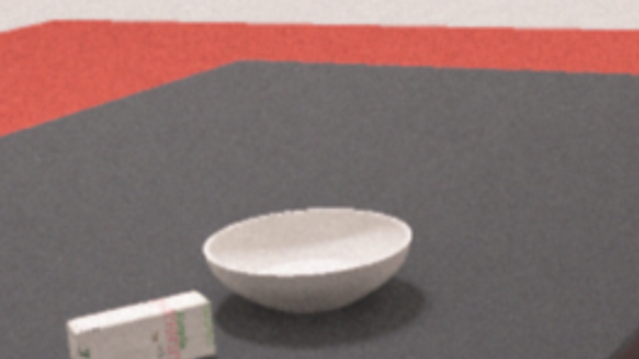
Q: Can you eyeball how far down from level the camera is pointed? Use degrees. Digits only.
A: 15
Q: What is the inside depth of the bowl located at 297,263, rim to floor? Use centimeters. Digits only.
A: 2.2
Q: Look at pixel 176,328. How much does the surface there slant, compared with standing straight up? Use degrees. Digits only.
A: 0
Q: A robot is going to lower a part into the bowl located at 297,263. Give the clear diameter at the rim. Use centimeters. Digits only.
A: 9.7
